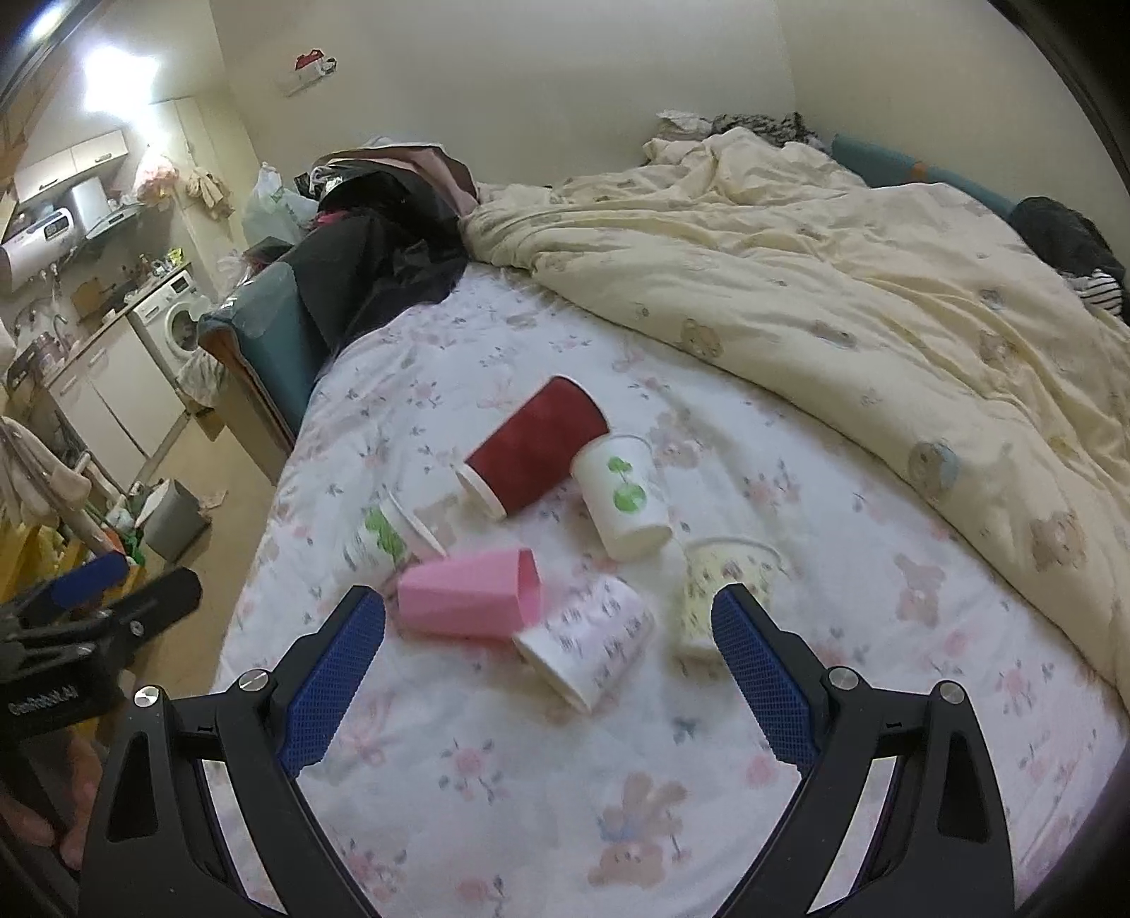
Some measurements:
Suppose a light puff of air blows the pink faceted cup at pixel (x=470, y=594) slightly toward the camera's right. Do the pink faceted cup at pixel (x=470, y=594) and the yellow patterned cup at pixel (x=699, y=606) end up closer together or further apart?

closer together

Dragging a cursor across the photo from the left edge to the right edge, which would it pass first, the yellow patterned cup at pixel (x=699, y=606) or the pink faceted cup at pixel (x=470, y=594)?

the pink faceted cup

